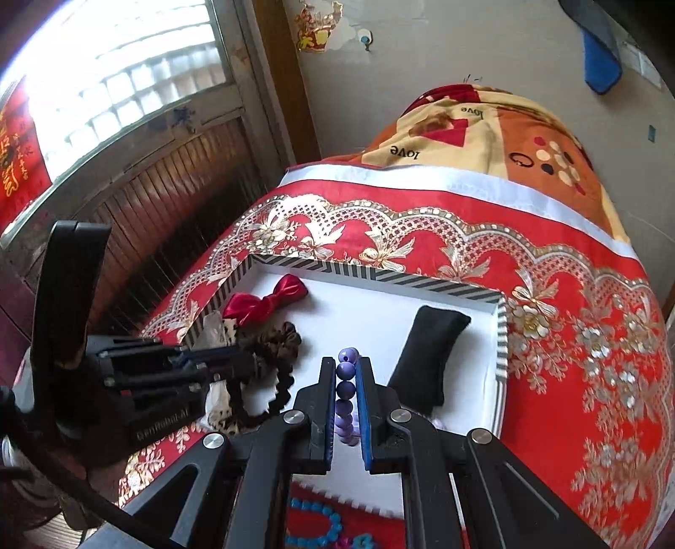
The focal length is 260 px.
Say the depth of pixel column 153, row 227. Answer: 0.433 meters
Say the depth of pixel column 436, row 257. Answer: 0.325 meters
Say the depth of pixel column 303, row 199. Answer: 0.439 meters
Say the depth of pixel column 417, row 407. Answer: 0.201 meters
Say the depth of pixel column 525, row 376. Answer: 0.208 meters
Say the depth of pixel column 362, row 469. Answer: 0.185 meters
